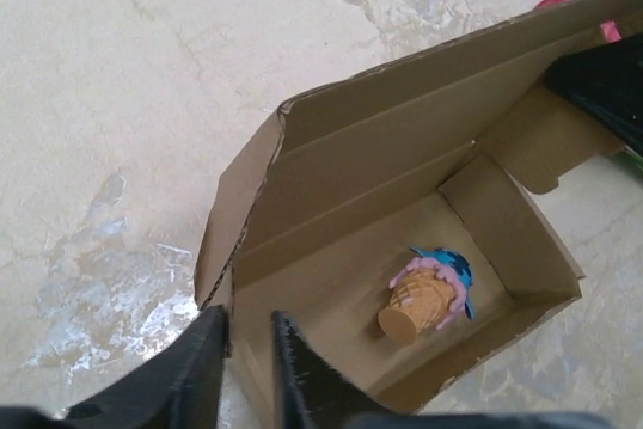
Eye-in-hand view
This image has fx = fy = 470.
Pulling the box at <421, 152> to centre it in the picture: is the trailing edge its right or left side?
right
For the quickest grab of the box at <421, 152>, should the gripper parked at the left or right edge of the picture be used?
right
